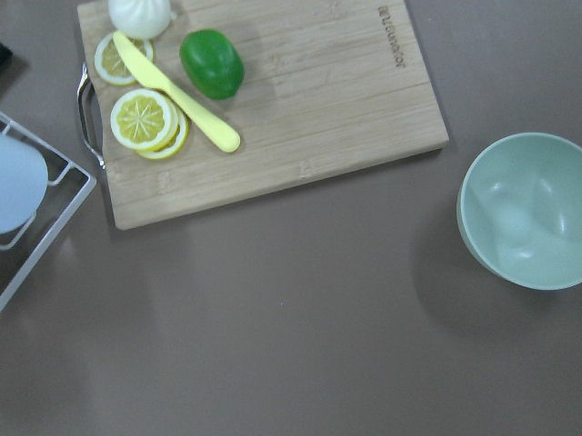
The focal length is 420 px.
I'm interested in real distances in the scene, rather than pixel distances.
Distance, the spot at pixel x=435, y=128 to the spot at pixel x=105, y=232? 0.336 meters
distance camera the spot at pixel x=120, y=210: 0.397 meters
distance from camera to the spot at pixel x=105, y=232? 0.410 meters
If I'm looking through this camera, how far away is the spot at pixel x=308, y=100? 0.418 meters
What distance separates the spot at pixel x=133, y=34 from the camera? 0.413 meters
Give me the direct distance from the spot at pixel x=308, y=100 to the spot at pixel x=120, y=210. 0.209 meters
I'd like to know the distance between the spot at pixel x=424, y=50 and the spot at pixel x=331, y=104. 0.121 meters
